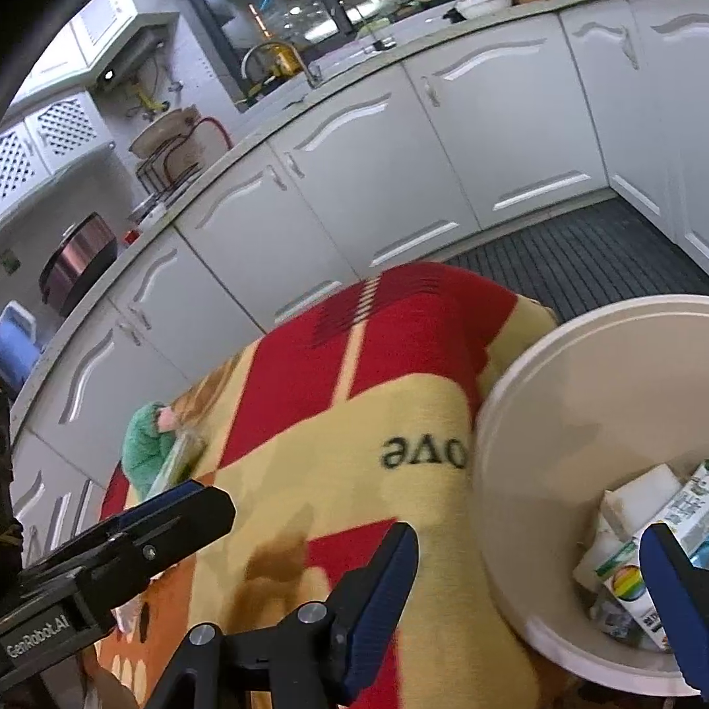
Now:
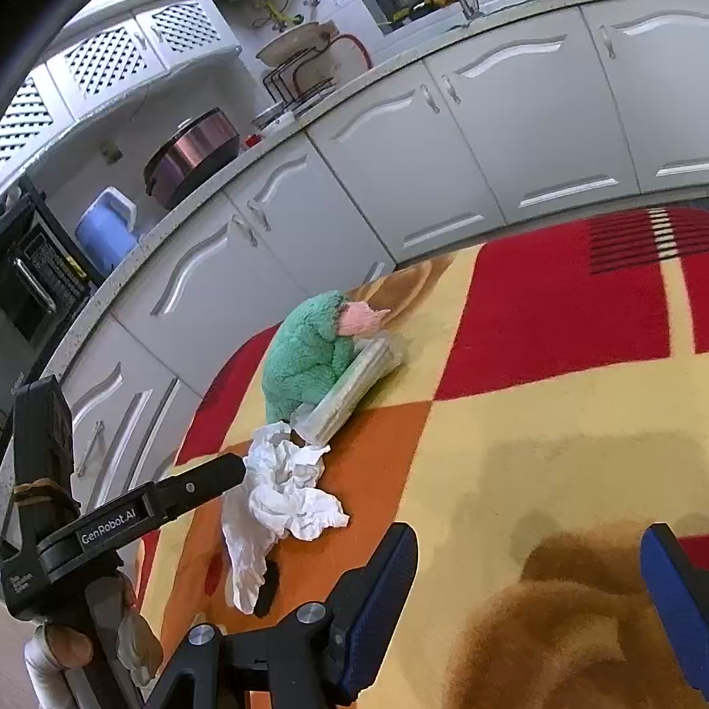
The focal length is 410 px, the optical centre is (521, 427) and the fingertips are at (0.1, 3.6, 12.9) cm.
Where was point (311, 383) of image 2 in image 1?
[150, 470]
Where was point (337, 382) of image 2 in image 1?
[163, 467]
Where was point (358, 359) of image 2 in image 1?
[173, 448]
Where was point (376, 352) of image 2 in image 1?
[183, 441]
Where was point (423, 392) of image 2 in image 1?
[213, 464]
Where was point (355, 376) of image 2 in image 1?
[173, 460]
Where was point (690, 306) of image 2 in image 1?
[357, 360]
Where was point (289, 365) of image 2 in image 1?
[133, 459]
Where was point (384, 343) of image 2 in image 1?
[186, 433]
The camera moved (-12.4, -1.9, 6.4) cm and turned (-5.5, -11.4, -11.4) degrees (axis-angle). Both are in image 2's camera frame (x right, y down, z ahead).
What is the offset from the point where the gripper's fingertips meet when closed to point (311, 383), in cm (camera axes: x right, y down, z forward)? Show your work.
Match in image 1: (150, 470)
Lens distortion: too large to triangulate
Estimated depth ≈ 21.4 cm
Right of the camera ≈ -12.2 cm
Down from the camera ≈ -2.5 cm
From the fingertips = (right, down, depth) − fingertips = (-12.2, -2.5, 21.4) − (0.1, 3.6, 12.9) = (-12.3, -6.1, 8.5) cm
Between the fingers? no
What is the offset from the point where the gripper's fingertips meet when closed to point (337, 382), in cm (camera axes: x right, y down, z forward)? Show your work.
Match in image 1: (163, 467)
Lens distortion: too large to triangulate
Estimated depth ≈ 21.5 cm
Right of the camera ≈ -10.5 cm
Down from the camera ≈ -2.6 cm
From the fingertips = (right, down, depth) − fingertips = (-10.5, -2.6, 21.5) − (0.1, 3.6, 12.9) = (-10.6, -6.2, 8.6) cm
Between the fingers? no
